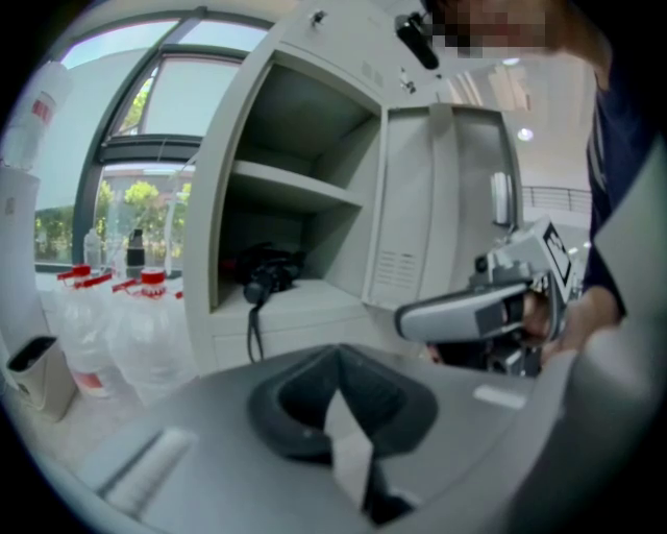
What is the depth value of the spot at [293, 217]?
~0.585 meters
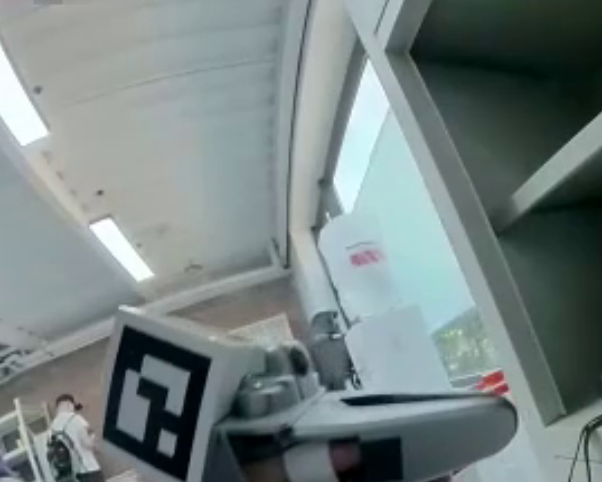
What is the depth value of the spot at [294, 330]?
~4.582 meters
